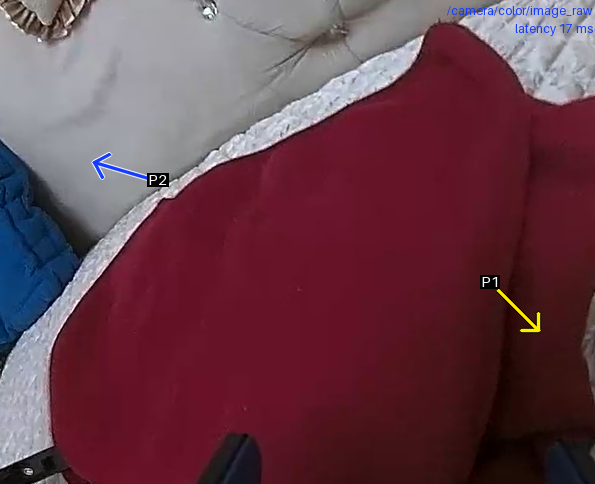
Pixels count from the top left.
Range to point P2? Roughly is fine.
approximately 68 centimeters

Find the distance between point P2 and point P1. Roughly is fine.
approximately 66 centimeters

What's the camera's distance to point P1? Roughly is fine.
approximately 15 centimeters

